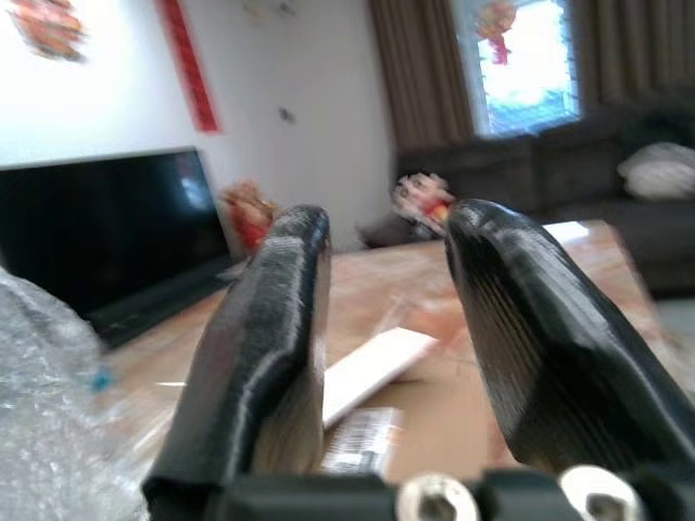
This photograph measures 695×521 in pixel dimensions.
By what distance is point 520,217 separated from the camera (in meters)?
0.08

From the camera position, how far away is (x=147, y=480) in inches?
2.30

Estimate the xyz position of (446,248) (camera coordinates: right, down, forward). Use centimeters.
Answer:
(2.2, -0.2, 9.7)

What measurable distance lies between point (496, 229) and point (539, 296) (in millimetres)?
16

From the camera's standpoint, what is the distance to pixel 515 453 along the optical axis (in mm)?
75

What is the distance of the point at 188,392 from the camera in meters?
0.07

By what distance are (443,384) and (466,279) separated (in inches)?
14.35

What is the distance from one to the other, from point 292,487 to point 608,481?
41mm

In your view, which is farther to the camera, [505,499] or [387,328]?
[387,328]

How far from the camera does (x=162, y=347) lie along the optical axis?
814 mm

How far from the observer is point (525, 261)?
0.07 meters

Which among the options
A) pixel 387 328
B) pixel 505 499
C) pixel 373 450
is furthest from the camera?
pixel 387 328

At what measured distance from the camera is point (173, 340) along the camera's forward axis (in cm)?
84.2

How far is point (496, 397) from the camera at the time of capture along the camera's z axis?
77 mm

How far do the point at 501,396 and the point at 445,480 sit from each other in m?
0.02

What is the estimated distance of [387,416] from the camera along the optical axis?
38.8 cm

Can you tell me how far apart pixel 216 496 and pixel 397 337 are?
41.8 cm

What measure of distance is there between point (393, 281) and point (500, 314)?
0.80 meters

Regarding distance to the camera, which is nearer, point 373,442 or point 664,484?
point 664,484

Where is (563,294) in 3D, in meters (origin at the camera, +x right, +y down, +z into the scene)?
(0.030, 0.005, 0.061)

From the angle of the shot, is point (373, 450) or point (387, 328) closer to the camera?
point (373, 450)

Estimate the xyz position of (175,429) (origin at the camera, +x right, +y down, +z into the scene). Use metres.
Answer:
(-0.025, 0.024, 0.063)

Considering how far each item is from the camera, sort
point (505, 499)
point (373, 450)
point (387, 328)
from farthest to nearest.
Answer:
1. point (387, 328)
2. point (373, 450)
3. point (505, 499)
